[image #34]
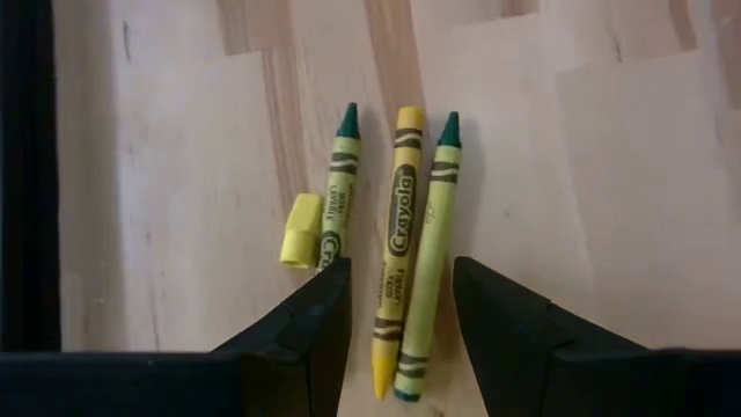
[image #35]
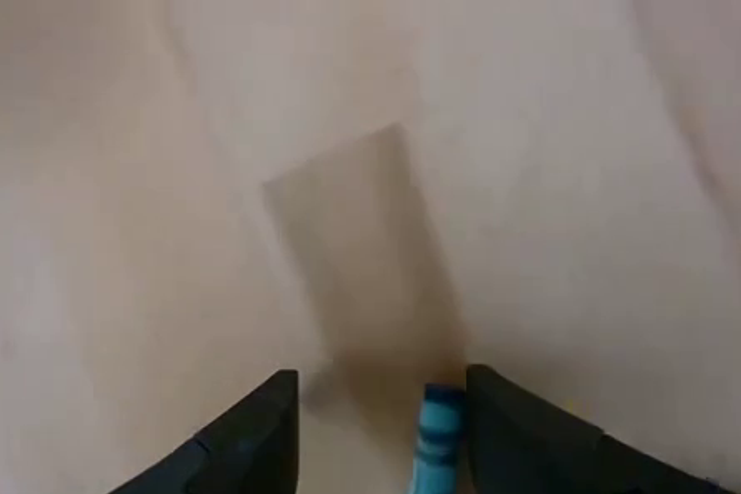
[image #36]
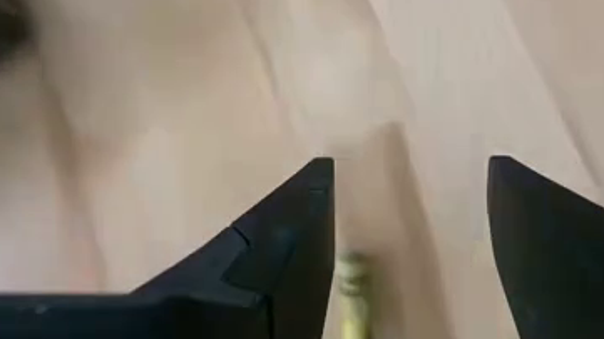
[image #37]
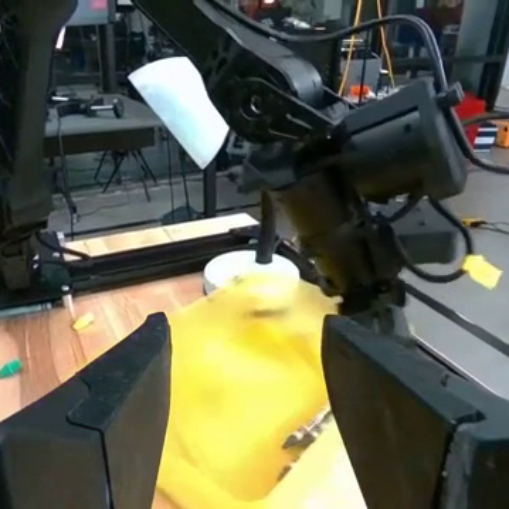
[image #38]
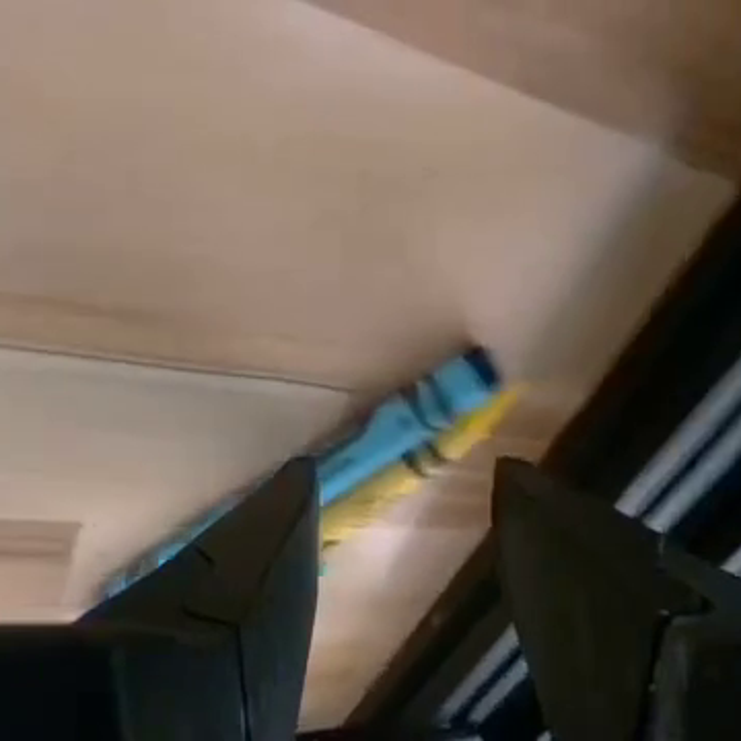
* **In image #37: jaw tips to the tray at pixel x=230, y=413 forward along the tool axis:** 246 millimeters
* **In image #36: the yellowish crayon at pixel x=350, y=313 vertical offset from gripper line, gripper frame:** 74 millimeters down
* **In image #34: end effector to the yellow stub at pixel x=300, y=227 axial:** 15 millimeters
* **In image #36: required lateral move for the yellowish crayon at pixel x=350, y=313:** Left
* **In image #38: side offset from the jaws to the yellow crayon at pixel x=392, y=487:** 3 millimeters left
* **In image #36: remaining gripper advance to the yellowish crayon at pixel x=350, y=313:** 46 millimeters
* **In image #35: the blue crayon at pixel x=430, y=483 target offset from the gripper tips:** 8 millimeters right, 13 millimeters down and 10 millimeters back
